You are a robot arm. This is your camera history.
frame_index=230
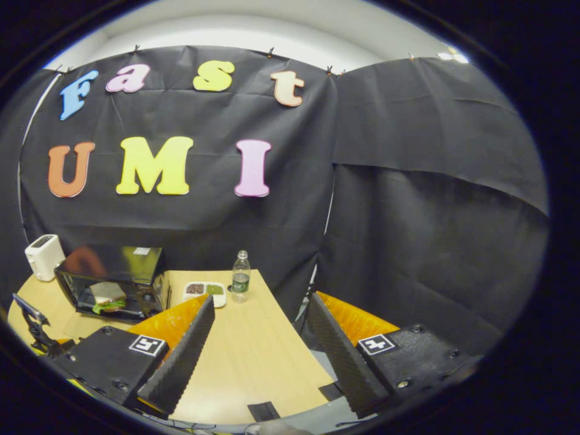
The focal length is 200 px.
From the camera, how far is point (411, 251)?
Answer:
59.9 centimeters
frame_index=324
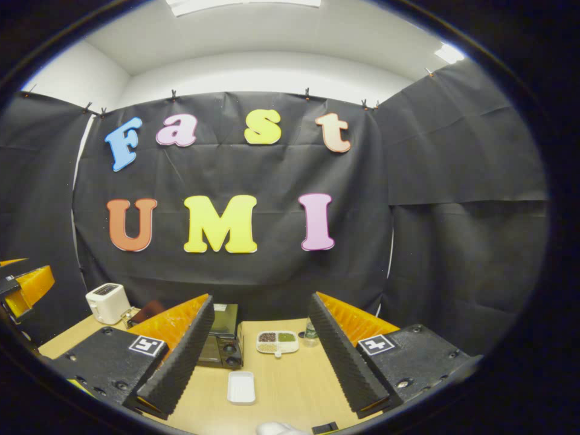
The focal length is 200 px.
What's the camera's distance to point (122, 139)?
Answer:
69.1 centimeters
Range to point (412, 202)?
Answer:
79.8 centimeters
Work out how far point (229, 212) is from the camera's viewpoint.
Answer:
88.1 centimeters
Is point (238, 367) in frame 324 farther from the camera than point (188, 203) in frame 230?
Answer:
No
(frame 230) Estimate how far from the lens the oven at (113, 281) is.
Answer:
30.1 centimeters
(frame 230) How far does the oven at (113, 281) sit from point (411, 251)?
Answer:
92.8 centimeters
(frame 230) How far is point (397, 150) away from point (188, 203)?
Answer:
91.8 centimeters
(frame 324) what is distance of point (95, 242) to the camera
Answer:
62.4 centimeters
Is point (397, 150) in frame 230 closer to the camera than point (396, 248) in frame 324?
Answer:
Yes
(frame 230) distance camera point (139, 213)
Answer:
67.9 centimeters
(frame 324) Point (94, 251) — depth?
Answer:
61.9 centimeters
